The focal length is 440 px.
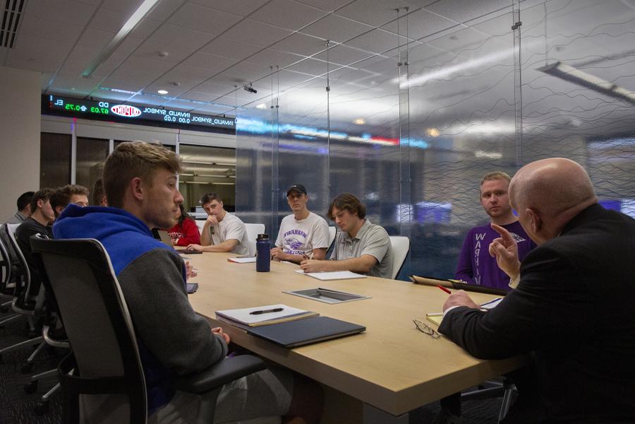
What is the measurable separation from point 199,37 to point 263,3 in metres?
1.15

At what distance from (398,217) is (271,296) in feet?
9.72

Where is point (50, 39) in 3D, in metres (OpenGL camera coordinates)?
(-3.04, 1.97, -4.98)

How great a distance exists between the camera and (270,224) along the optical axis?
676cm

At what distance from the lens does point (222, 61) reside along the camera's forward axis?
5.70m

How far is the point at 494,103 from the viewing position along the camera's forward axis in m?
3.79

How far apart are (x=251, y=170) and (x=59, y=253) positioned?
6164mm

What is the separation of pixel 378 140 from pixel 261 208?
2.67 meters

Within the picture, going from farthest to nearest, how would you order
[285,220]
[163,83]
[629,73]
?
[163,83] → [285,220] → [629,73]

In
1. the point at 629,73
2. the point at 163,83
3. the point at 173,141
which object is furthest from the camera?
the point at 173,141

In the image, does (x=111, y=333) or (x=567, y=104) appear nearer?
(x=111, y=333)

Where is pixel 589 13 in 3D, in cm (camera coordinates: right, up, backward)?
(197, 144, -317)

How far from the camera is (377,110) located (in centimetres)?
498

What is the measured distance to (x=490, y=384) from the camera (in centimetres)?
234

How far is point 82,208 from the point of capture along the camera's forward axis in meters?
1.26

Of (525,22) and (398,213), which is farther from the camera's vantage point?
(398,213)

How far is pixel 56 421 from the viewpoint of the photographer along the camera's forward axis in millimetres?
2354

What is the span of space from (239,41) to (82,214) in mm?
4265

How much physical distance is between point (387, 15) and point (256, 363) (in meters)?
4.08

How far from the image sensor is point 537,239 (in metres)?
1.29

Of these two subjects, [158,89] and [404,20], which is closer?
[404,20]

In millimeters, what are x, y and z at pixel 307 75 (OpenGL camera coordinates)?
(-145, 1927, -6195)

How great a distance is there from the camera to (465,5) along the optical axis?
410cm
